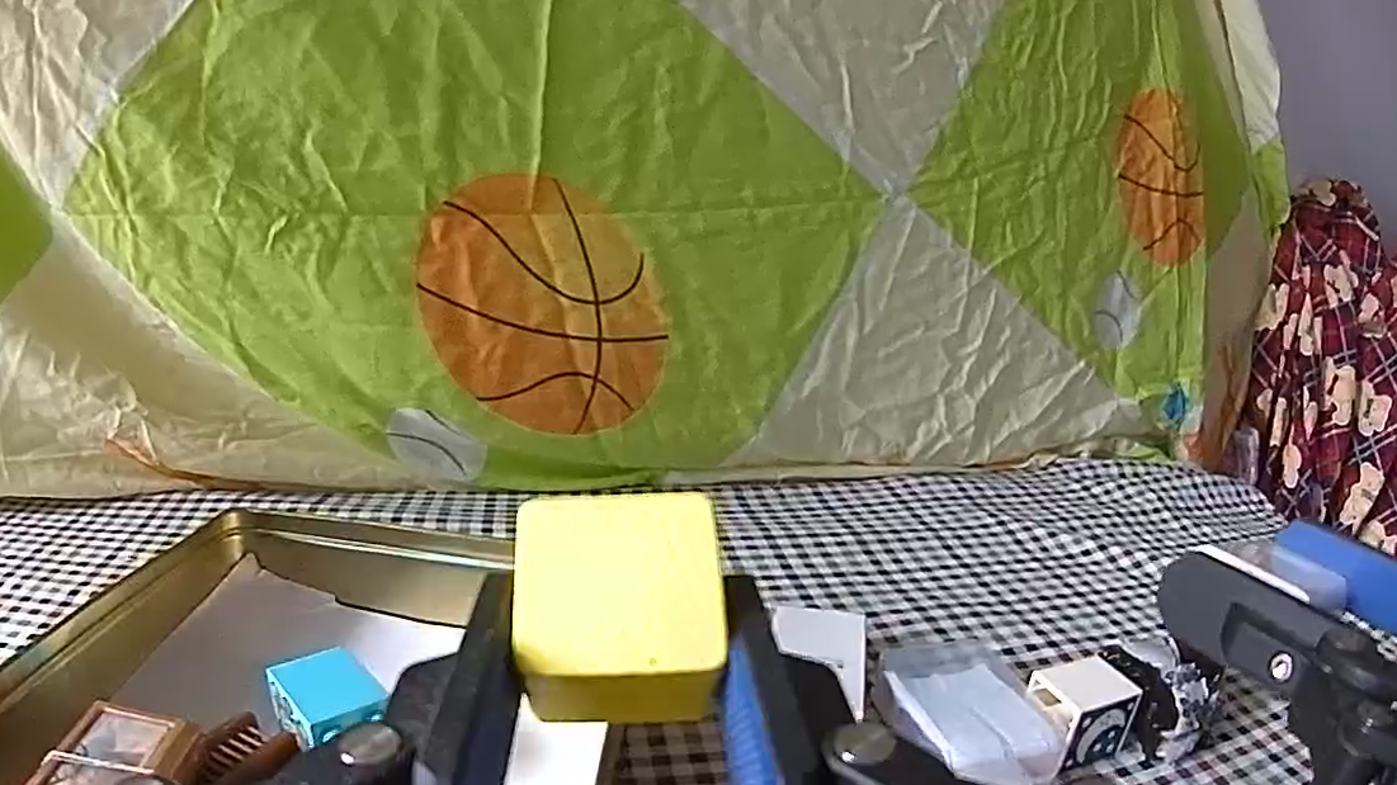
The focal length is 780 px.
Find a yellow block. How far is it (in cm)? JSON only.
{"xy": [619, 605], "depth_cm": 10.4}
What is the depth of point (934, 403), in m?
0.543
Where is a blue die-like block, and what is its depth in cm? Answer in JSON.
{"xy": [316, 694], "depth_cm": 22.9}
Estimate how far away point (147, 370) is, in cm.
43.4
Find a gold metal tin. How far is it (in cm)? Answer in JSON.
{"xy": [43, 652], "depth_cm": 20.6}
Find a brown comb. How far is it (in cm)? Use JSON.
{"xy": [241, 745], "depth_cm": 22.0}
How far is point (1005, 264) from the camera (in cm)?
52.8
